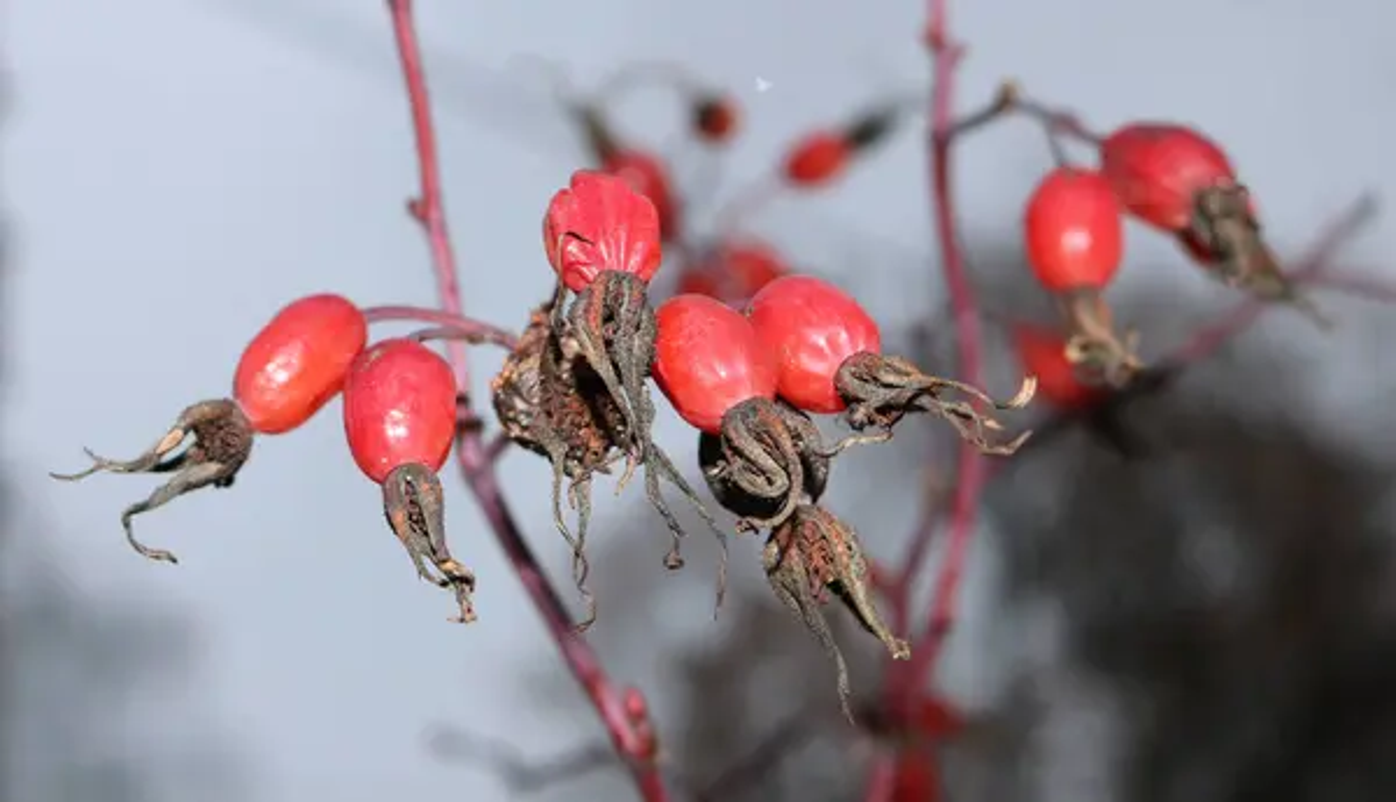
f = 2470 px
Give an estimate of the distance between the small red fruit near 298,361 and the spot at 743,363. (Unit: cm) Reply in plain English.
Estimated: 5.3 cm.

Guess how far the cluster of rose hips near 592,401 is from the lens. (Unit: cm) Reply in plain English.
Approximately 26.8 cm.

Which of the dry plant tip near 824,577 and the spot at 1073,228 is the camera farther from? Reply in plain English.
the spot at 1073,228

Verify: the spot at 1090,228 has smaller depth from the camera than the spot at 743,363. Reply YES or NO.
NO

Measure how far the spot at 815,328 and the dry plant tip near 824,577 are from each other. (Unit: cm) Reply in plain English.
2.7 cm

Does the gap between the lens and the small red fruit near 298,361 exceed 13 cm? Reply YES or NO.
YES

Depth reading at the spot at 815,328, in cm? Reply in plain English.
Close to 26.9 cm.

